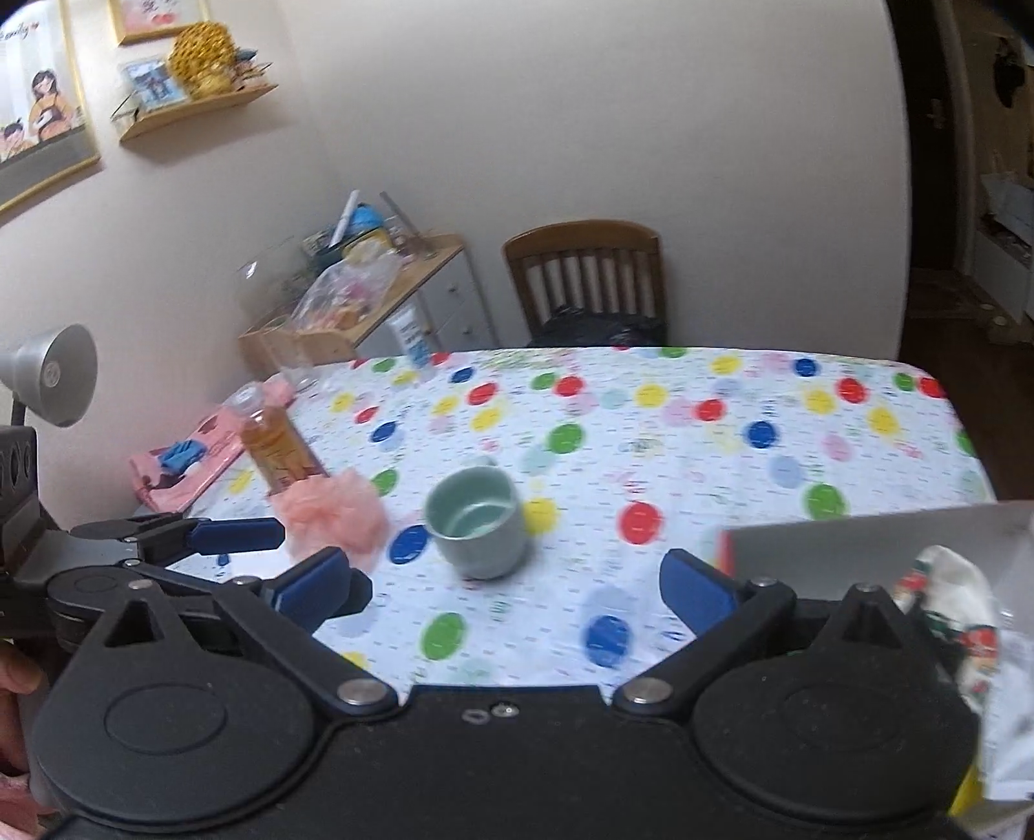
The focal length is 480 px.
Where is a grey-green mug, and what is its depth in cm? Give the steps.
Pixel: (472, 514)
Edges: (453, 474), (507, 573)
Apparent size = sqrt((507 - 453)^2 + (573 - 474)^2) = 113 px
Physical size ≈ 10.3 cm
Distance from the camera = focal length * physical size / apparent size = 480 * 10.3 / 113 = 43.8 cm
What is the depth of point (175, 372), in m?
0.85
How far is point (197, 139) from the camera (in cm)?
80.2
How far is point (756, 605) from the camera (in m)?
0.08
